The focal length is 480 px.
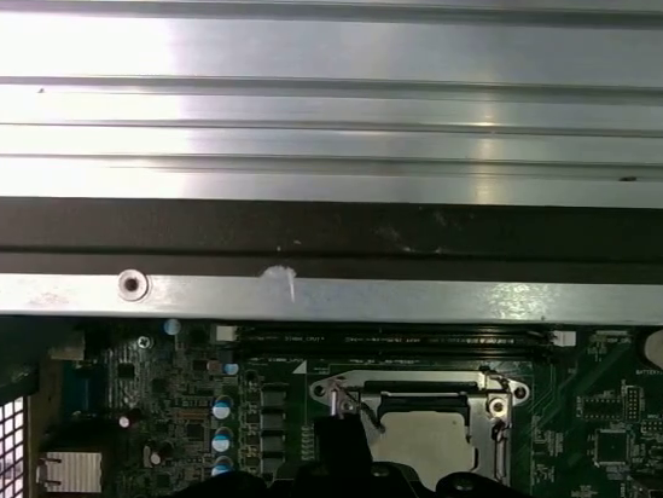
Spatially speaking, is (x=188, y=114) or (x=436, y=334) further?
(x=188, y=114)

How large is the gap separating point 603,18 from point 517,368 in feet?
0.613

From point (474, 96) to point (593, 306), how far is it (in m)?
0.202

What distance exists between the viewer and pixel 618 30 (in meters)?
0.256

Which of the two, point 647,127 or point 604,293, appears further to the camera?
point 647,127

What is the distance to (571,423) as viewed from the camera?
0.229m

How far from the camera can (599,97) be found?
0.846 ft

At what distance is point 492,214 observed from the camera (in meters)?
0.074

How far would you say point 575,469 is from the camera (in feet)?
0.753

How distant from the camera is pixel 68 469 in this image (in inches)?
7.43

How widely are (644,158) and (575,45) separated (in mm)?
71

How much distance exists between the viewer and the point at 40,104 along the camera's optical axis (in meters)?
0.240

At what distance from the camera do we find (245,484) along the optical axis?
0.337 feet

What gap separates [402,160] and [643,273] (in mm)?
185

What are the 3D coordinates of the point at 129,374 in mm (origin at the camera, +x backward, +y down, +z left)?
(-218, 58, 94)

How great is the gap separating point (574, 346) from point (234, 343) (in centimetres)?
14.9

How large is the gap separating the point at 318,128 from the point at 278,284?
0.625 feet

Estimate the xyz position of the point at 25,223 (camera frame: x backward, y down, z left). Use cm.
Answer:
(-7.1, -0.4, 4.7)

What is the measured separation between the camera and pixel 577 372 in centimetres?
23.0

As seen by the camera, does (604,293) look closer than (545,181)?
Yes

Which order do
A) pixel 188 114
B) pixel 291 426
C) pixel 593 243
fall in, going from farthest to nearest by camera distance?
pixel 188 114 > pixel 291 426 > pixel 593 243

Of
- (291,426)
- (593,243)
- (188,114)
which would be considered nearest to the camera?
(593,243)

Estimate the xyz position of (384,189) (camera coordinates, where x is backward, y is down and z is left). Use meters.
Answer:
(-0.254, -0.031, -0.028)
